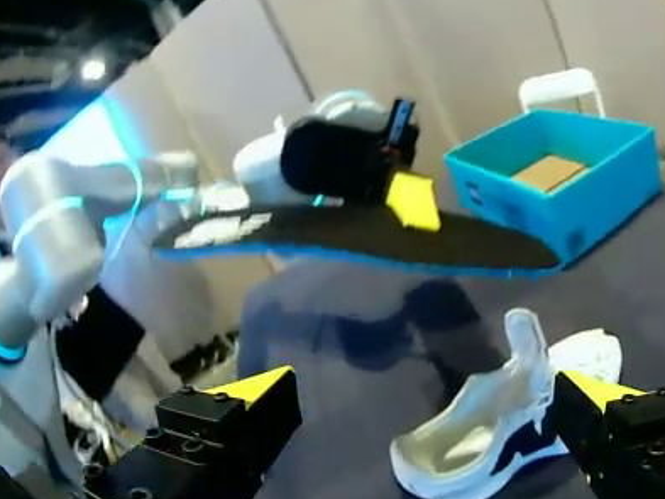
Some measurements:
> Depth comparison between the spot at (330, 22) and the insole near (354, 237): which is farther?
The spot at (330, 22) is the more distant one.
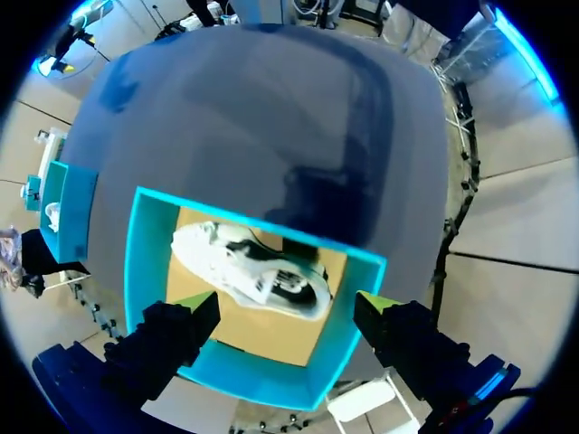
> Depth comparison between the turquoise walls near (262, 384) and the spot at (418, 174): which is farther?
The spot at (418, 174) is the more distant one.
